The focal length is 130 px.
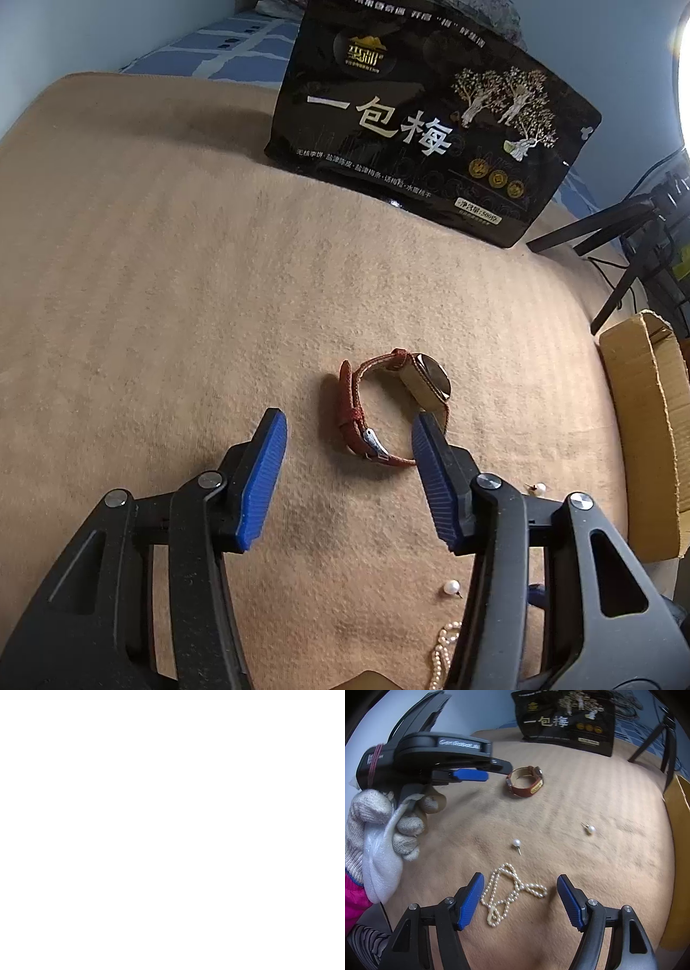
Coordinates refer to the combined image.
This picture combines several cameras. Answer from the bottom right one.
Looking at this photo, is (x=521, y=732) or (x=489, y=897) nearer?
(x=489, y=897)

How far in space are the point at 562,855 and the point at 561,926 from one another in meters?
0.08

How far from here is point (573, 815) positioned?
0.16 meters

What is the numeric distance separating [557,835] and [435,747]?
14.9 centimetres

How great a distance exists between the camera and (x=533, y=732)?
0.26 meters

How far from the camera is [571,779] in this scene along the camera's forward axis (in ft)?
0.61

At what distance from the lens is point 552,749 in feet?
0.79

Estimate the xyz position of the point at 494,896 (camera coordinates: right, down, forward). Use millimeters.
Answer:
(-26, 63, 136)

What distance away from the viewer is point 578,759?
0.21 meters

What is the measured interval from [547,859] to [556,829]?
3.9 cm

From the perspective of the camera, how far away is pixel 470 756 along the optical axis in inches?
3.45

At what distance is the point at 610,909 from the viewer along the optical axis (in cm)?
6.3

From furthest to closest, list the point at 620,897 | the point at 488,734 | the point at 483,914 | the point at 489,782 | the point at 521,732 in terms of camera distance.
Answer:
the point at 488,734, the point at 521,732, the point at 489,782, the point at 483,914, the point at 620,897

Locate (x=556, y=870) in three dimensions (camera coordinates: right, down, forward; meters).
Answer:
(0.040, 0.033, 0.133)

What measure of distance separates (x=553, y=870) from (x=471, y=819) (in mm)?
143

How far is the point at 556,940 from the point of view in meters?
0.10

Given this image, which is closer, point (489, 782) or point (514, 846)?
point (514, 846)
